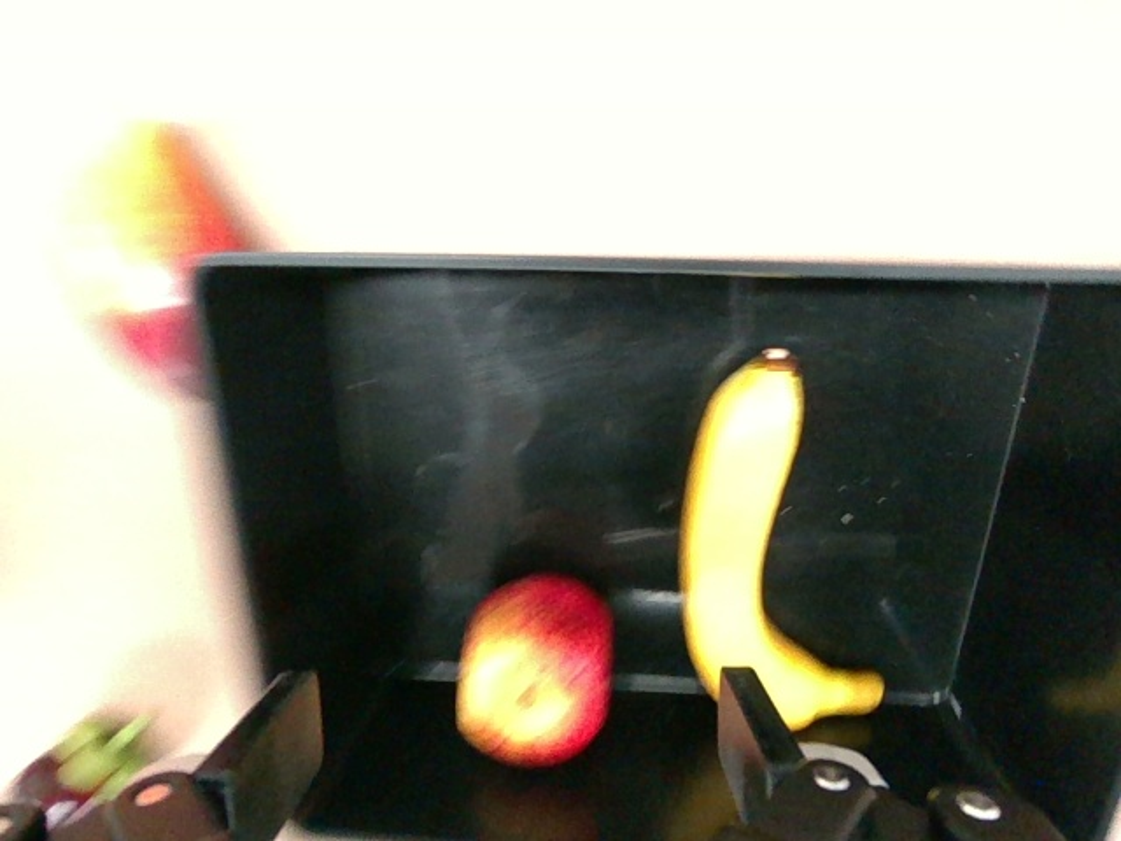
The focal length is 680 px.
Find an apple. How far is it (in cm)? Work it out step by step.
Pixel: (535, 670)
Endpoints: (459, 665), (611, 674)
Span in the image = √((611 − 459)² + (674 − 665)²) = 152 px
Actual span ≈ 6.8 cm
Distance from the camera = focal length × actual span ÷ span in the image = 680 × 6.8 ÷ 152 = 30.4 cm
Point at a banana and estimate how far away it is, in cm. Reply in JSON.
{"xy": [750, 544], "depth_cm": 28.9}
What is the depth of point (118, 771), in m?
0.377
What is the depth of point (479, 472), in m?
0.323
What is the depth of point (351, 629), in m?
0.332
